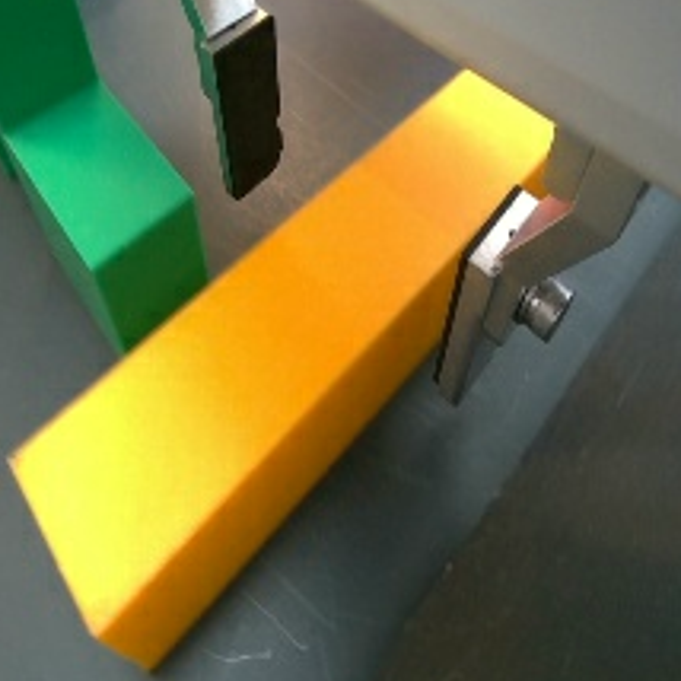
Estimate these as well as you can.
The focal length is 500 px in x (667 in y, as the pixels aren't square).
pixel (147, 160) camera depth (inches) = 5.2
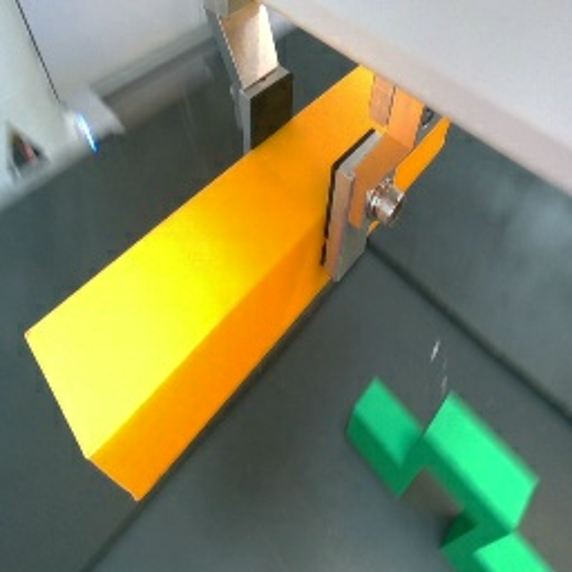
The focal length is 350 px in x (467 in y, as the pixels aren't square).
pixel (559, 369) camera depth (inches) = 13.1
